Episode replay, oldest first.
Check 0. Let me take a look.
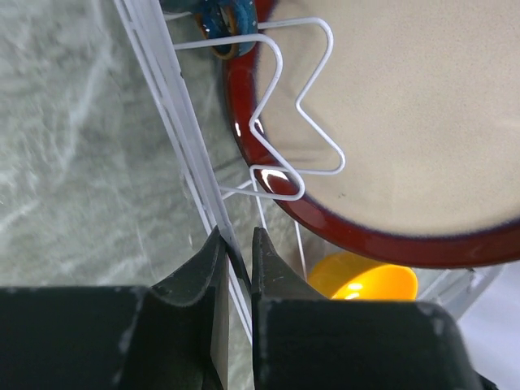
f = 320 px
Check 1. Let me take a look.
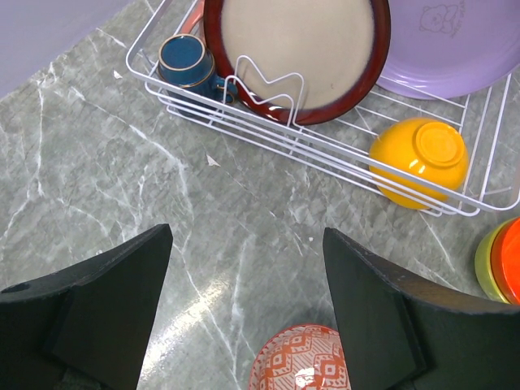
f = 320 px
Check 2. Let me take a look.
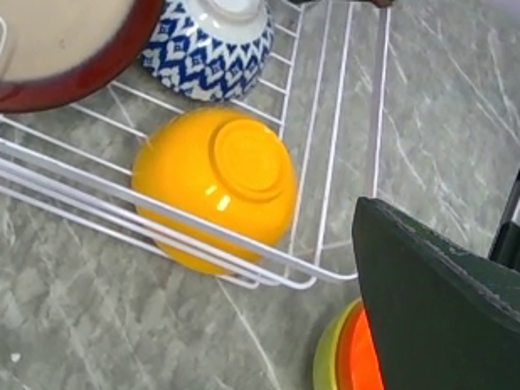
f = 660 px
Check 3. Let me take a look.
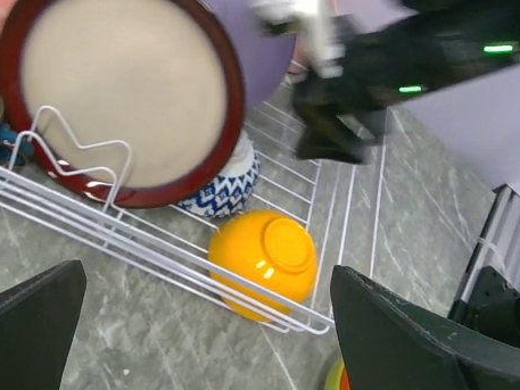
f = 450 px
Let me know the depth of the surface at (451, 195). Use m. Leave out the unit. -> 0.690
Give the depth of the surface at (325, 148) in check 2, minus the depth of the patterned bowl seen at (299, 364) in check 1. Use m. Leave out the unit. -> 0.201
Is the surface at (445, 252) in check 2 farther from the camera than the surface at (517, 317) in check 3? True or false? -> False.
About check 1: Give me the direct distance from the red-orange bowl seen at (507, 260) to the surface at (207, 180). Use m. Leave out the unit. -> 0.335
